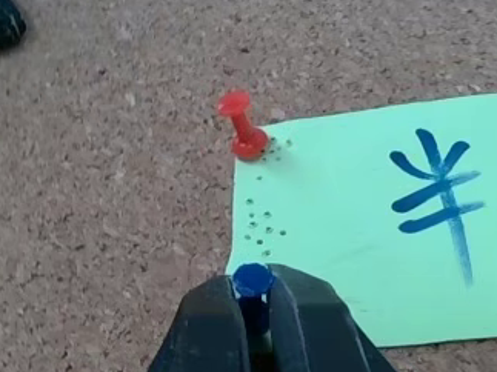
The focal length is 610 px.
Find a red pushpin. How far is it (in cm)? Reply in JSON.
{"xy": [243, 126], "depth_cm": 12.2}
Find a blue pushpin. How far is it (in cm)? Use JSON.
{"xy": [253, 282], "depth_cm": 9.4}
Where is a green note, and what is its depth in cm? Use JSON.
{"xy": [445, 219], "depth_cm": 11.0}
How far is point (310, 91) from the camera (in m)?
0.135
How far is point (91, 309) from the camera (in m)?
0.114
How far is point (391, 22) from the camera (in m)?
0.142
